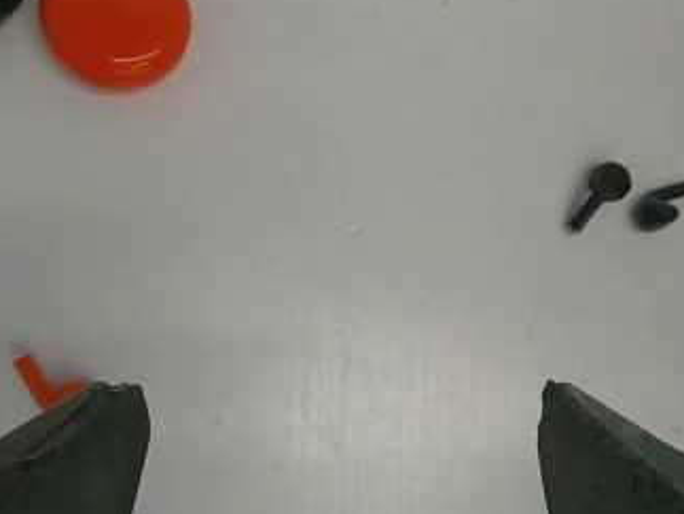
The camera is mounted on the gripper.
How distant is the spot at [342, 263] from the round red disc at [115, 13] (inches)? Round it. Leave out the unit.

4

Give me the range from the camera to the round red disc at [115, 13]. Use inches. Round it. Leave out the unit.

11

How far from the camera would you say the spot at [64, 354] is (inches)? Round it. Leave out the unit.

11

